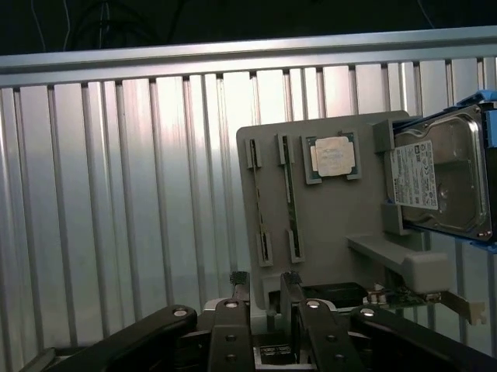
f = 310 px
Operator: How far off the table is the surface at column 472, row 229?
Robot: 14.0 cm
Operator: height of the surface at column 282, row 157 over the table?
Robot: 3.0 cm
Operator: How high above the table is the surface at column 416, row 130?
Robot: 8.2 cm
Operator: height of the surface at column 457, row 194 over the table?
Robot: 13.0 cm
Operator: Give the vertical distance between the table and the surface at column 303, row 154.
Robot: 1.9 cm
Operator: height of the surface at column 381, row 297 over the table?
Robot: 7.3 cm
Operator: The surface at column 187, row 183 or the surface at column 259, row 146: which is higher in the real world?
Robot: The surface at column 259, row 146
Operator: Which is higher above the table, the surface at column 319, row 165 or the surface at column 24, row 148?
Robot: The surface at column 319, row 165
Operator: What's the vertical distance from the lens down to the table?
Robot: 36.6 cm
